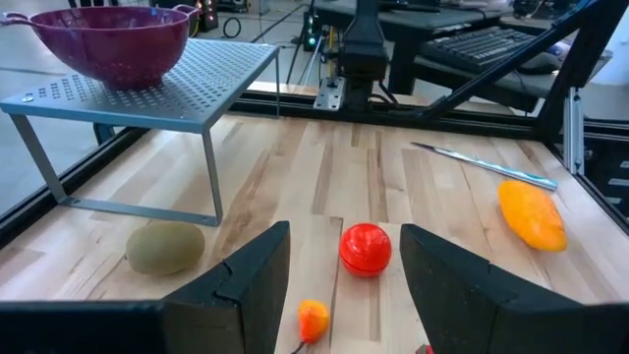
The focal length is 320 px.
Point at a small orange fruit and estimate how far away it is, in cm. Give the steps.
Pixel: (313, 314)
Opposite edges: (299, 321), (328, 321)
Span in pixels = 328 - 299 = 29 px
Real span ~ 2.5 cm
Depth = focal length * real span / span in pixels = 320 * 2.5 / 29 = 27.6 cm
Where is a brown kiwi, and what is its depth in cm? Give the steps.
Pixel: (164, 244)
Opposite edges: (165, 222), (165, 273)
Span in pixels = 273 - 222 = 51 px
Real span ~ 4.9 cm
Depth = focal length * real span / span in pixels = 320 * 4.9 / 51 = 30.7 cm
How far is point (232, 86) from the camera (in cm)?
38.7
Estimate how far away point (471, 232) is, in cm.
39.3
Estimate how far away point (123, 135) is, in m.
0.52
